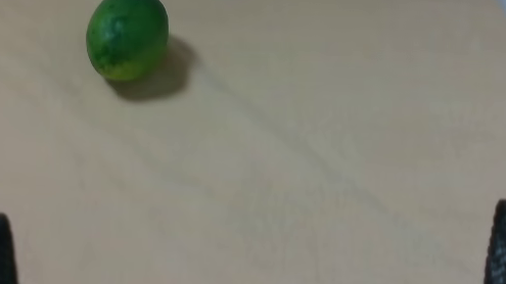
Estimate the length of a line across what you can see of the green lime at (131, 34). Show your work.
True span ≈ 6.3 cm
Edge pixels: (86, 34), (169, 34)
Span in the image = 169 − 86 = 83 px
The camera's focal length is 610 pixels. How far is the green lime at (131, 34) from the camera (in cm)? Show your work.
Depth = focal length × true span / span in the image = 610 × 6.3 / 83 = 46.3 cm
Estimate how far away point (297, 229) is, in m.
0.411
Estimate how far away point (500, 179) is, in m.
0.456
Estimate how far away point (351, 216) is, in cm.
42.2
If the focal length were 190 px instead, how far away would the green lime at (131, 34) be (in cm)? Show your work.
Depth = focal length × true span / span in the image = 190 × 6.3 / 83 = 14.4 cm
